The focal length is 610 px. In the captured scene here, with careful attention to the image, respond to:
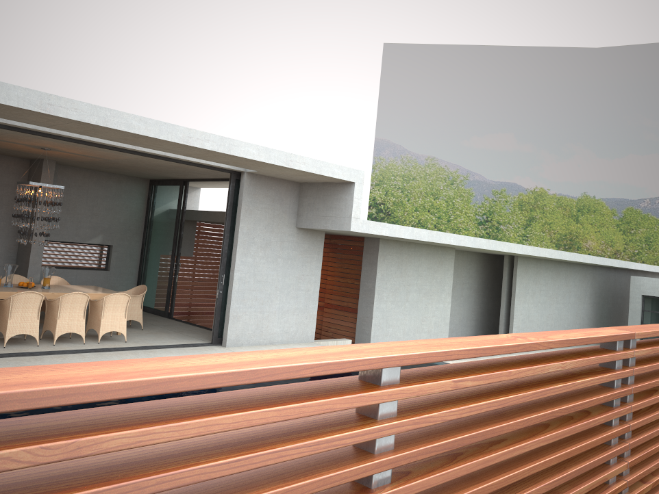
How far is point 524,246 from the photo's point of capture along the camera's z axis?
16415mm

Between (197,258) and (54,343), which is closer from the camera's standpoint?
(54,343)

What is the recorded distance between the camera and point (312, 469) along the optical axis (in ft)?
4.73

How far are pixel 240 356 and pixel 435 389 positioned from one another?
635 mm

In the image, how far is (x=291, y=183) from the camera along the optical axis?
39.9 feet

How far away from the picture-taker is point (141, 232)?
15125 mm

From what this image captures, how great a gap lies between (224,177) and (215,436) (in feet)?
38.7

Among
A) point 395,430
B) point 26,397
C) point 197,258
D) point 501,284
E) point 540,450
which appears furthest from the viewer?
point 501,284

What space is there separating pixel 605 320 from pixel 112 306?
21.2 metres

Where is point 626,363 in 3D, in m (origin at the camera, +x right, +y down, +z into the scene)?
(1.44, 0.56, 3.01)

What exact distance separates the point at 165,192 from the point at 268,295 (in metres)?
4.51

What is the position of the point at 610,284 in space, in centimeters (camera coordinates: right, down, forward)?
(1169, 153, 2548)

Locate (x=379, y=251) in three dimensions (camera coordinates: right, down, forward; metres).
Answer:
(1.19, 0.10, 14.34)

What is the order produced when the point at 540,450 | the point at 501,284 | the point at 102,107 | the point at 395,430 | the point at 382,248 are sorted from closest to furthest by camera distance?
the point at 395,430 < the point at 540,450 < the point at 102,107 < the point at 382,248 < the point at 501,284

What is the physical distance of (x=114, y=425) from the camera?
107 cm

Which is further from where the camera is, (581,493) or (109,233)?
(109,233)

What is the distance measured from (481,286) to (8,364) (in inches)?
617

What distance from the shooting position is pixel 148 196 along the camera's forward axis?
1516 centimetres

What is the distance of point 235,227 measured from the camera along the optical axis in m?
11.4

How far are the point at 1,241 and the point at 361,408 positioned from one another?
13.2m

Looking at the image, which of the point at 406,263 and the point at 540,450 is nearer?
the point at 540,450

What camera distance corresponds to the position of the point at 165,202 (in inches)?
575

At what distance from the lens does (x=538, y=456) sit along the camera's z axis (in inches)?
90.3
